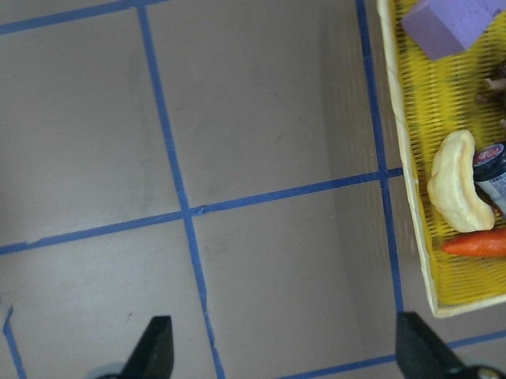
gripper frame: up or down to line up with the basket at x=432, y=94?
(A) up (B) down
A
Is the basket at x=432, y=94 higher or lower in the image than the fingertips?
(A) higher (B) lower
A
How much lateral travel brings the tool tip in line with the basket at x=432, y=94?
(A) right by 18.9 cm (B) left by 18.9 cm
A
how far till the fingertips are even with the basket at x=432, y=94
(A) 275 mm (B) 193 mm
A
